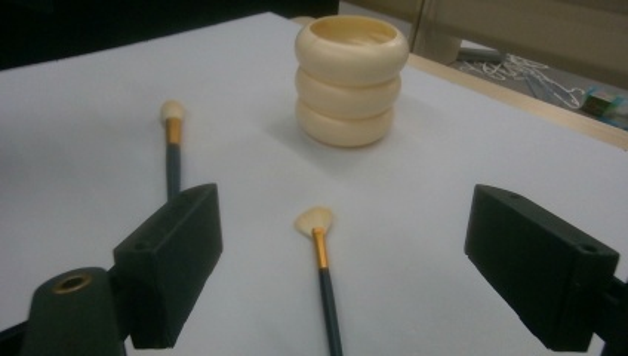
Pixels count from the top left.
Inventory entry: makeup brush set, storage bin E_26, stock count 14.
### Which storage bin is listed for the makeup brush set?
The makeup brush set is listed in storage bin E_26.

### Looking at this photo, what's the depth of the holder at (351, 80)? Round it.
about 27 cm

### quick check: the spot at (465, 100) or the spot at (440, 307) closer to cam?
the spot at (440, 307)

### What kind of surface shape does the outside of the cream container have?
It has three rounded, bulging rings stacked one above another.

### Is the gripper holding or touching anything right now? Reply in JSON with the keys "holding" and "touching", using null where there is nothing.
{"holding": null, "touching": null}

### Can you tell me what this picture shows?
Two dark-handled brushes and a cream-coloured ringed container sit on a white tabletop, seen between the open black jaws of a gripper.

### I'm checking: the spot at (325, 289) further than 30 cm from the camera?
no

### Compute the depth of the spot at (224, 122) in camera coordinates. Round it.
about 35 cm

